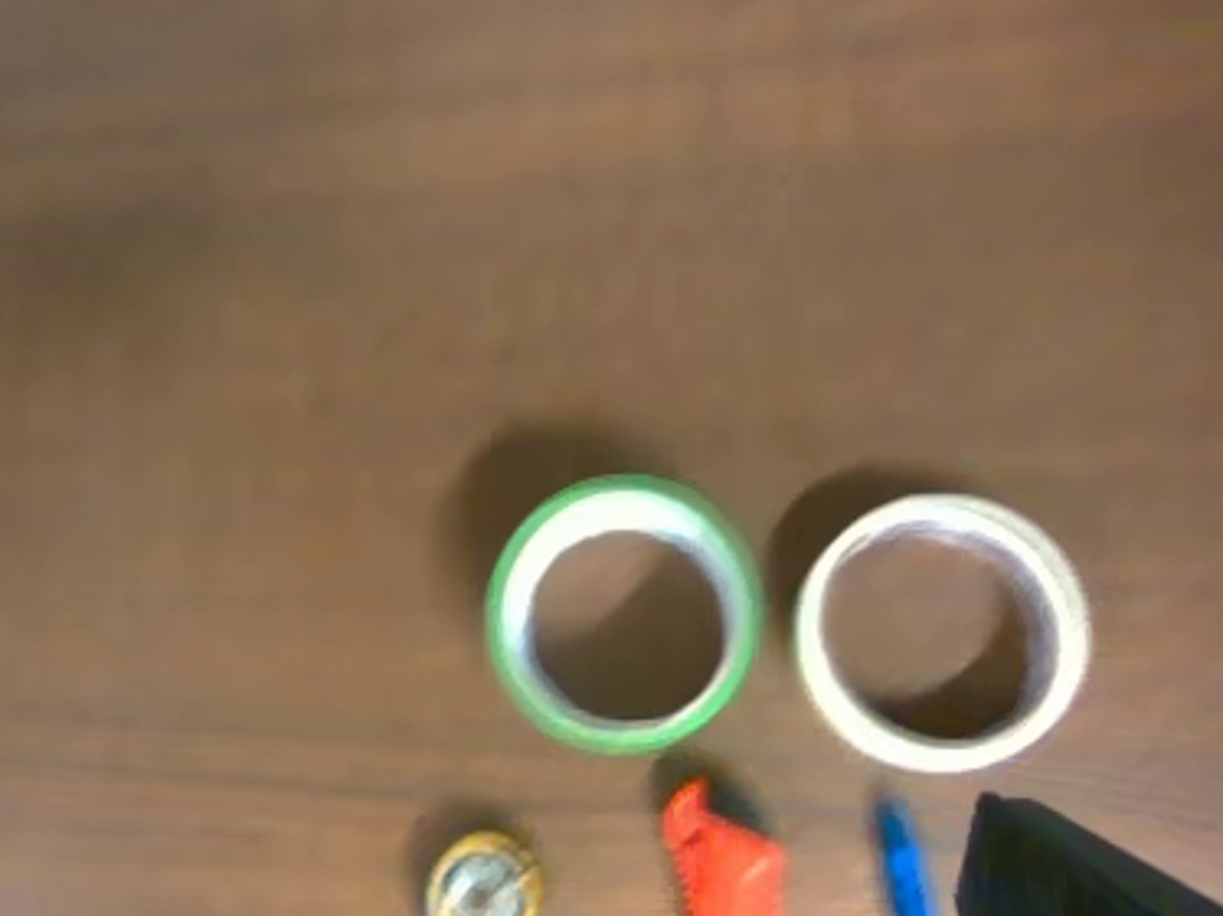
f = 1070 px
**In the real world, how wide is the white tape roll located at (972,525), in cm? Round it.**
Around 10 centimeters across.

